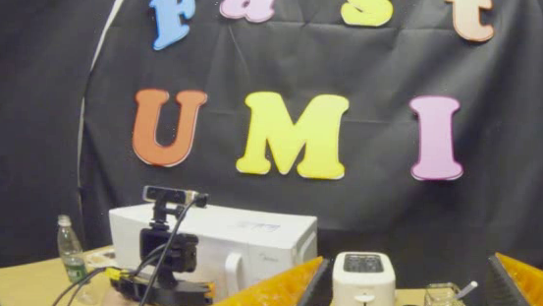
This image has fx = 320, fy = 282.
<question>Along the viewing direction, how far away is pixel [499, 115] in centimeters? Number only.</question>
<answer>81.1</answer>
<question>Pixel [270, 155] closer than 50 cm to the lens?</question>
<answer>no</answer>
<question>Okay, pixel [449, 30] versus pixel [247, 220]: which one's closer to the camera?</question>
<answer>pixel [247, 220]</answer>
